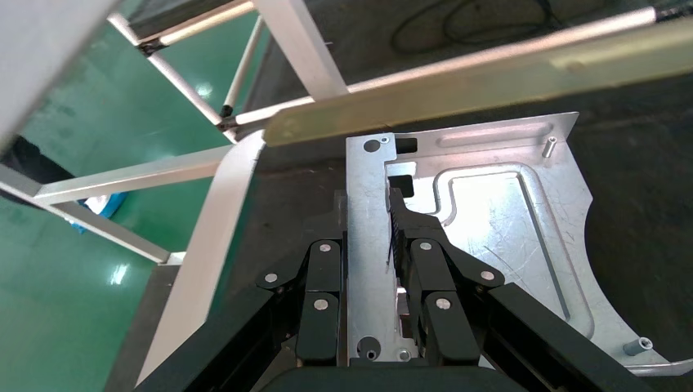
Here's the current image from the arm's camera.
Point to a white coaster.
not in the image
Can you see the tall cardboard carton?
no
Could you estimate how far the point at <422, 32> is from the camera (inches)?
38.3 inches
